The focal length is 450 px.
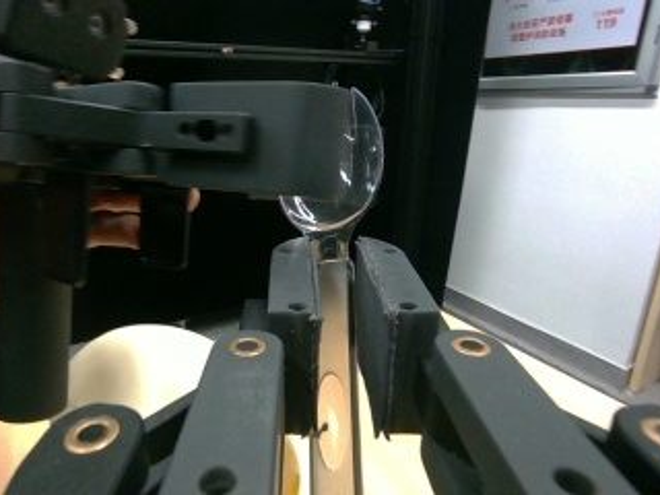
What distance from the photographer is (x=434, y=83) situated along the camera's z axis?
5.007 feet

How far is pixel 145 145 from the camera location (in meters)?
0.11

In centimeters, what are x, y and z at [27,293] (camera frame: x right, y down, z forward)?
(-11.5, 1.8, 16.1)

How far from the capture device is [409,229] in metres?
1.68

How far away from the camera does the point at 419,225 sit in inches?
66.63

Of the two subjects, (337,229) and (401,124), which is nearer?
(337,229)

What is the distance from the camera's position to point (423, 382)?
0.08 m

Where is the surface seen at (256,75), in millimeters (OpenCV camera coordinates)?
(-229, -536, 1378)

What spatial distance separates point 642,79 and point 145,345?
4.958 feet

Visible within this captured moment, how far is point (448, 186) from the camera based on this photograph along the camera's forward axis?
1584 mm

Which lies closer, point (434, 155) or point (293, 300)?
point (293, 300)

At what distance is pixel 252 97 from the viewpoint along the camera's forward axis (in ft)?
0.33

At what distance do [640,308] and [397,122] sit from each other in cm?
96.2

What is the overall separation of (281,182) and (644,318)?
1652mm

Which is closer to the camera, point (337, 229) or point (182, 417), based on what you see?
point (182, 417)

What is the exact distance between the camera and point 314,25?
144.4 centimetres

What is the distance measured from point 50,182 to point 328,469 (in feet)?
0.38

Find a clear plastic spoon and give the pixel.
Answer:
(335, 176)
